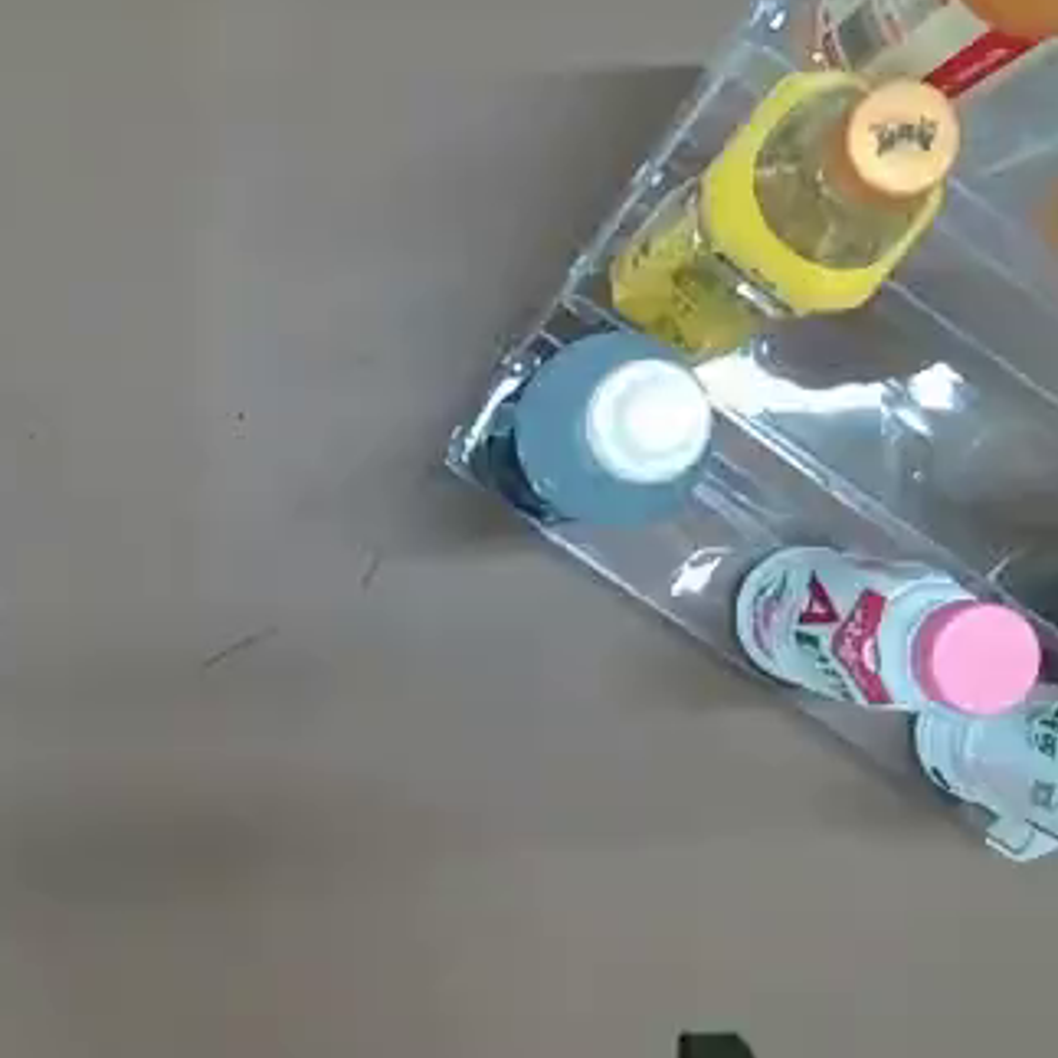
- From the camera's view, a person staring at the blue bottle seen at (604, 434) hears 'look at the cap seen at (977, 646)'. Which way do they turn, right or left? Answer in JSON.
- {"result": "right"}
- Pulling a string tight with the blue bottle seen at (604, 434) as the anchor and the cap seen at (977, 646) as the far end, which way does it stretch in the image, left or right? Answer in JSON.
- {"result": "right"}
